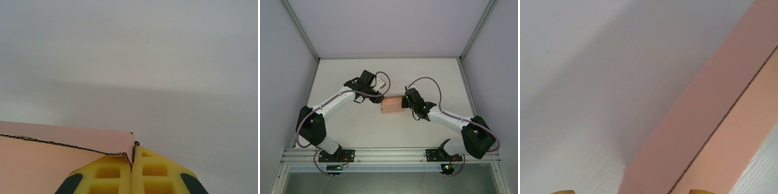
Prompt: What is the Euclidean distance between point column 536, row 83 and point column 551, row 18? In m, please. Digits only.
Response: 0.067

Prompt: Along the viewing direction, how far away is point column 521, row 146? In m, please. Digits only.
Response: 0.205

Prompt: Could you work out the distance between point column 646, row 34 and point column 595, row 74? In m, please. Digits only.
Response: 0.066

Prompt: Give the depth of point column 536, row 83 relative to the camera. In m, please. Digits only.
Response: 0.217

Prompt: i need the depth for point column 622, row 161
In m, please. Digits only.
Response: 0.221

